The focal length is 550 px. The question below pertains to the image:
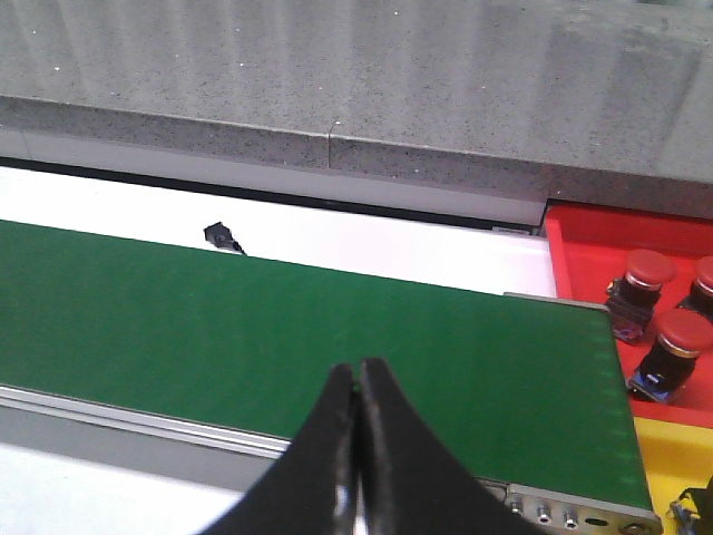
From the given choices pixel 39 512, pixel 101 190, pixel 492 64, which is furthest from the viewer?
pixel 492 64

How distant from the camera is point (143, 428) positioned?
0.328 meters

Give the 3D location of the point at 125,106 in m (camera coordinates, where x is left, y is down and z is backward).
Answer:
(0.238, -0.155, -0.577)

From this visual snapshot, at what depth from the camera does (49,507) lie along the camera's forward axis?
34.9cm

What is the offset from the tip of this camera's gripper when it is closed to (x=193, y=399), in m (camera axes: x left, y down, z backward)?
(0.099, 0.055, -0.214)

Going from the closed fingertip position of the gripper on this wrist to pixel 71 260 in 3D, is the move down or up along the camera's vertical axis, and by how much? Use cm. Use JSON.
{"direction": "up", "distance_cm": 2.8}

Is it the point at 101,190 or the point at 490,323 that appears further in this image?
the point at 101,190

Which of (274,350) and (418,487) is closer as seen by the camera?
(418,487)

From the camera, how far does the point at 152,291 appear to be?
15.86 inches

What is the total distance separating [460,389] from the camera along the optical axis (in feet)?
1.134

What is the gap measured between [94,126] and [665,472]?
23.86 inches

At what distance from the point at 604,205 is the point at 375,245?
0.737 feet

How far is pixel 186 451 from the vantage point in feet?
1.107

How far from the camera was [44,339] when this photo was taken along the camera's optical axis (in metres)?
0.365

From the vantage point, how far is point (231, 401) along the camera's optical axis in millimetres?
330

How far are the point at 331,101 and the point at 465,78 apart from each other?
177 millimetres

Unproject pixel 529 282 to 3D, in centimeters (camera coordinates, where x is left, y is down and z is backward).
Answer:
(-16.9, 2.7, -52.5)

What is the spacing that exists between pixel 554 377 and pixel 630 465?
0.065 meters

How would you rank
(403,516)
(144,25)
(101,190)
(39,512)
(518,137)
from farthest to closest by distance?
(144,25)
(101,190)
(518,137)
(39,512)
(403,516)

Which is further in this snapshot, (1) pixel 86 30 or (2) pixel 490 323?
(1) pixel 86 30

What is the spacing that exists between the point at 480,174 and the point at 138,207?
1.200ft

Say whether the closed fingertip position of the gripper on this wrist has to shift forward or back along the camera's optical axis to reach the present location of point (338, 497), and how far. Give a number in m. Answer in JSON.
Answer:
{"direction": "back", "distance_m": 0.049}

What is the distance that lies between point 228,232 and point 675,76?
0.581 metres

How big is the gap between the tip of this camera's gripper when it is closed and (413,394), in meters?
0.234

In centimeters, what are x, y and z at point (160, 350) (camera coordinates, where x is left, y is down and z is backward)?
(12.5, 6.3, -36.0)

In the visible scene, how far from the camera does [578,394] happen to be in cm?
34.6

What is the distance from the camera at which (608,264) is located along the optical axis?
1.789ft
